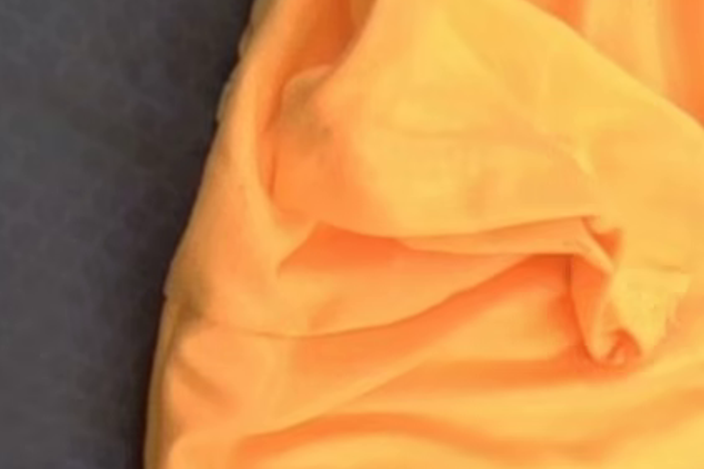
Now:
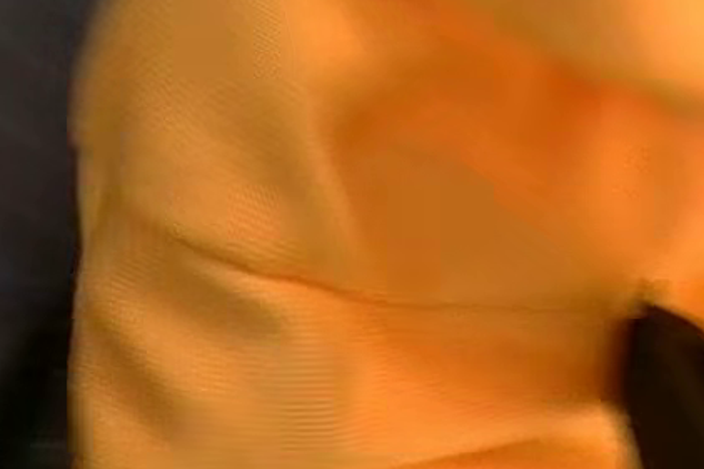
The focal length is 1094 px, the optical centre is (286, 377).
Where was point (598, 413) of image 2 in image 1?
[450, 395]
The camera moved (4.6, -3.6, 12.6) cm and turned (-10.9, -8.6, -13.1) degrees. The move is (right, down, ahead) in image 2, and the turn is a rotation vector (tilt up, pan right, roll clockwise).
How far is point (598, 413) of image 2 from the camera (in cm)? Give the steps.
In image 1: (450, 395)
Lens distortion: small
Without the rotation = (450, 395) rotated by (10.9, 8.6, 13.1) degrees = (641, 242)
Parallax in y = 242 − 413 = -171 px
Pixels from centre = 242 − 377 = -135 px
Depth = (focal length × move down − pixels from centre × move ahead) ÷ parallax = (1094 × (-3.6) − (-135) × 12.6) ÷ (-171) = (-3938.4 − (-1701)) ÷ (-171) = -2237.4 ÷ (-171) = 13.1 cm
